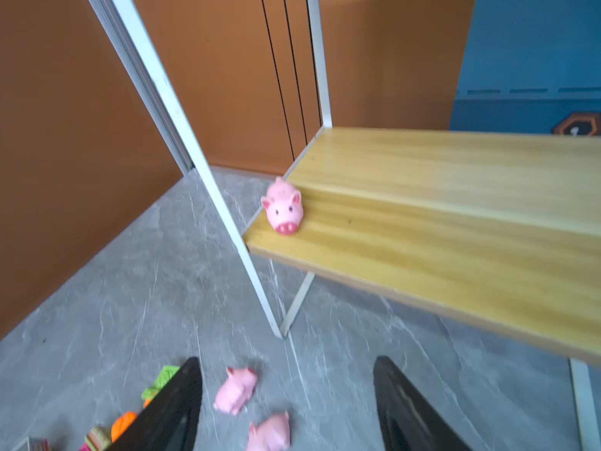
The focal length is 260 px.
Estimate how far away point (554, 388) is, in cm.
23.9
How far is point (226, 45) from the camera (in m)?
0.463
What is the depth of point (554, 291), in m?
0.144
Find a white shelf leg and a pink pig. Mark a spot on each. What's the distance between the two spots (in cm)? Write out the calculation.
White shelf leg: at (590, 442), depth ≈ 21.1 cm
Pink pig: at (269, 439), depth ≈ 23.6 cm
Gap in the image plane ≈ 26.5 cm
Depth gap = 23.6 - 21.1 = 2.5 cm
Total distance = sqrt(gap in the image plane^2 + depth gap^2) = sqrt(26.5^2 + 2.5^2) = 26.6 cm
